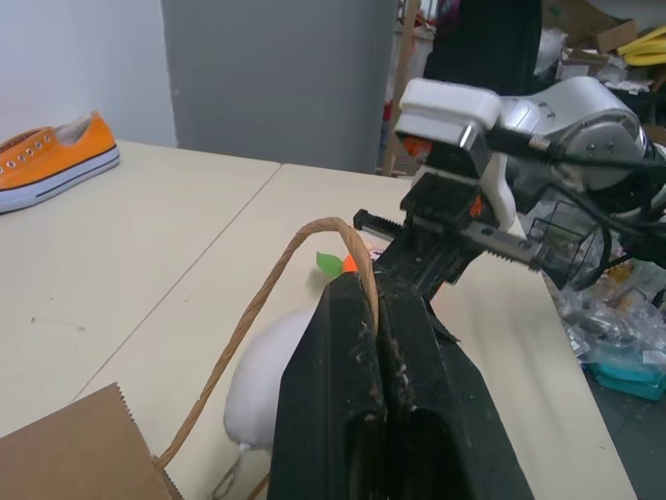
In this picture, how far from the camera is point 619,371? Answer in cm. roughly 109.8 cm
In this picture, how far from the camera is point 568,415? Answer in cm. roughly 29.8 cm
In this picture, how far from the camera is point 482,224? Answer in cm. roughly 20.6 cm
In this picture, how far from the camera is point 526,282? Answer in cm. roughly 42.8 cm
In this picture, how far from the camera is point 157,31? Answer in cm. roughly 83.7 cm
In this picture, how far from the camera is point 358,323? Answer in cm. roughly 6.9 cm
